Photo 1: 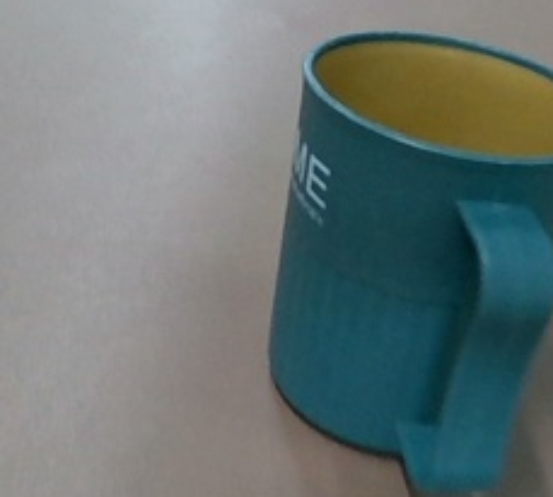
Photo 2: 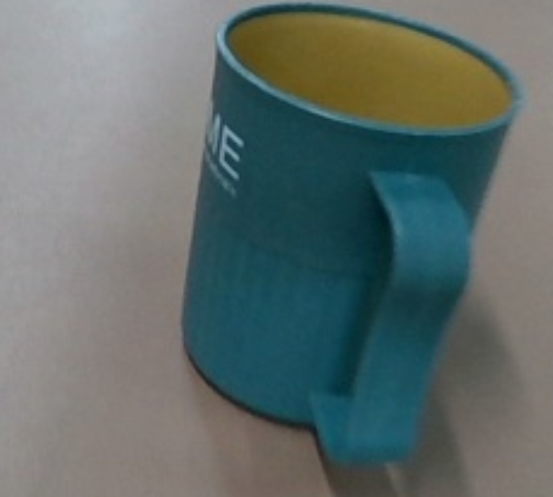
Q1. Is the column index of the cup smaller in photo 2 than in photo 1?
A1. yes

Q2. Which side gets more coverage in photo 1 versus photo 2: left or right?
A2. left

